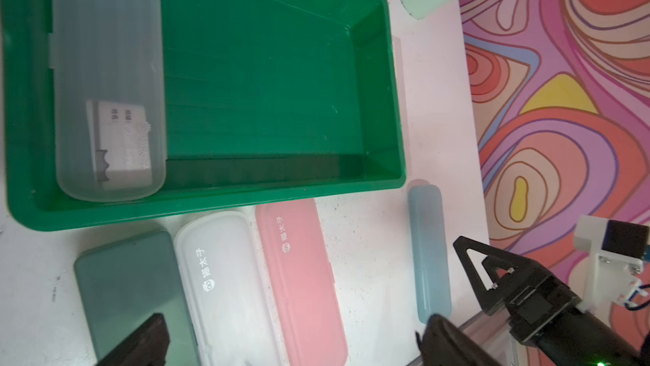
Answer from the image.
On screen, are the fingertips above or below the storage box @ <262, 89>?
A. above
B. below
B

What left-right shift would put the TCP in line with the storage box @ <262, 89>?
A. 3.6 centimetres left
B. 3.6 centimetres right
A

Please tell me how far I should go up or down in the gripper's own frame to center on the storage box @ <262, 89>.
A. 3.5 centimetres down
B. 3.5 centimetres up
B

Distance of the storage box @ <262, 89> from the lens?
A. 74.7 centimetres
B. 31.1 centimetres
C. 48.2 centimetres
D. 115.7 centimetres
B

